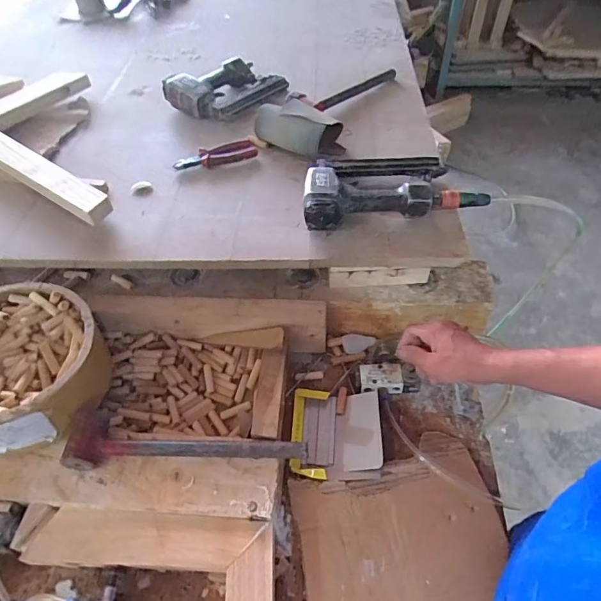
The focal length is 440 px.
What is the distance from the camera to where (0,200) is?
0.75 metres

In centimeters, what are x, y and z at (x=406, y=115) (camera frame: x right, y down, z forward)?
(22.4, -39.0, 91.9)

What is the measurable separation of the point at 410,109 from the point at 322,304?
520 mm

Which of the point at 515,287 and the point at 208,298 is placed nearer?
the point at 208,298

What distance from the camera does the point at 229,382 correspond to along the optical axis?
0.72 metres

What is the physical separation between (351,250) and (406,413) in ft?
0.88

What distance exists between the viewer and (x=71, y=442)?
56.0 centimetres

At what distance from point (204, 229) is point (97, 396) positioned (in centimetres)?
30.1

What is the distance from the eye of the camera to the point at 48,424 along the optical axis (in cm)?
57.8

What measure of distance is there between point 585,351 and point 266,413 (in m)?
0.40

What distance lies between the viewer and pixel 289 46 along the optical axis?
3.715 ft

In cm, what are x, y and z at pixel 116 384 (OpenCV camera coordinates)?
(-28.9, 13.2, 68.7)

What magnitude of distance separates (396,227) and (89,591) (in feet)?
2.13

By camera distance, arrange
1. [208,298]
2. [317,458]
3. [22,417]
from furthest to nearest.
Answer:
[208,298], [317,458], [22,417]

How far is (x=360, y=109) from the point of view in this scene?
2.977 feet

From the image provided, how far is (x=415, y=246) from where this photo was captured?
651 millimetres

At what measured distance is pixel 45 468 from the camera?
0.58 metres

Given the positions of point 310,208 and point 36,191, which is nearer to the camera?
point 310,208

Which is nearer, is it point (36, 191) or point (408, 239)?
point (408, 239)

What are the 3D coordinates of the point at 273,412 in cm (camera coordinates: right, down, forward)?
(-3.8, 15.8, 61.4)

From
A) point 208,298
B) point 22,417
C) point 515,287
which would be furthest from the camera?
point 515,287

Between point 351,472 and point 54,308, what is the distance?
0.49 meters

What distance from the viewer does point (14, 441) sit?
56.4cm
